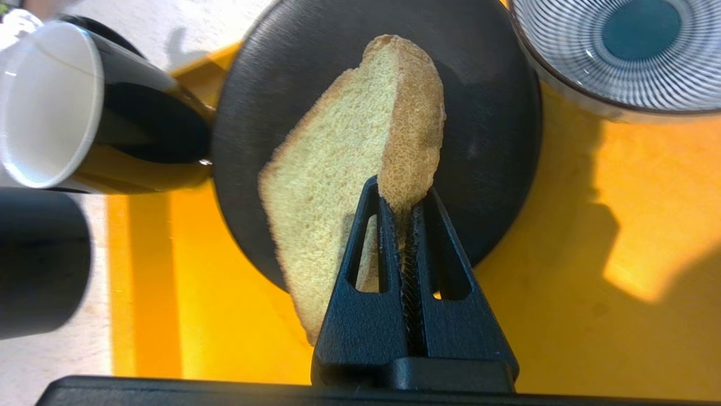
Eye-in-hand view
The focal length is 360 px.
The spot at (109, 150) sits 7.3 in from the camera.
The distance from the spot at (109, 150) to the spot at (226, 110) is 2.9 in.
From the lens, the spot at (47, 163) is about 8.2 in away.
